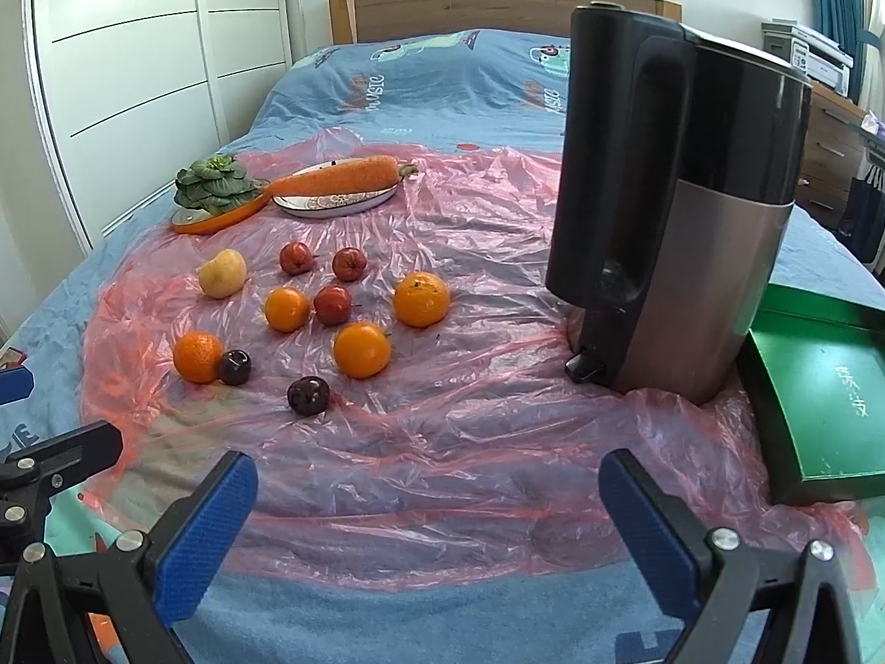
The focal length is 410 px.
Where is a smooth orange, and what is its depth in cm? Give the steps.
Pixel: (285, 307)
Edge pixels: (276, 330), (297, 289)
Apparent span = sqrt((297 - 276)^2 + (330 - 289)^2) = 46 px
Physical span ≈ 3.9 cm
Distance from the camera = focal length * physical span / apparent span = 410 * 3.9 / 46 = 34.8 cm
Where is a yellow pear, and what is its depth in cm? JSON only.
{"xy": [223, 275], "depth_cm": 36.0}
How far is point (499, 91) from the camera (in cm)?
98.3
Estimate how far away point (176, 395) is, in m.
0.276
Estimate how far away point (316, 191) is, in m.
0.510
